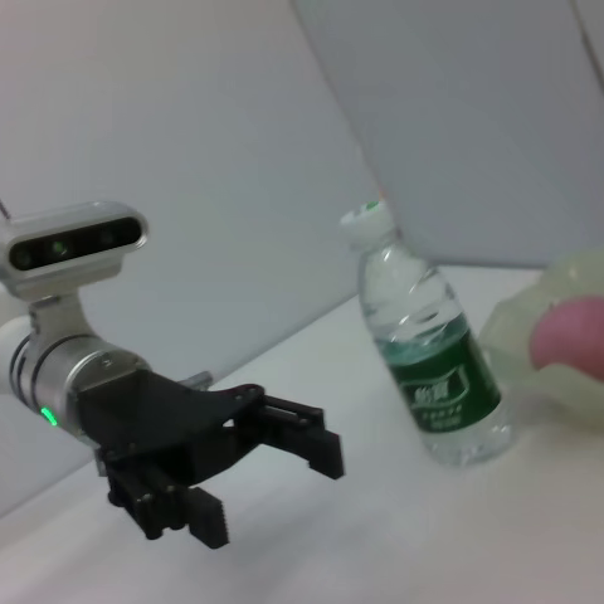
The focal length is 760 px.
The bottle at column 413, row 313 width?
approximately 2.2 inches

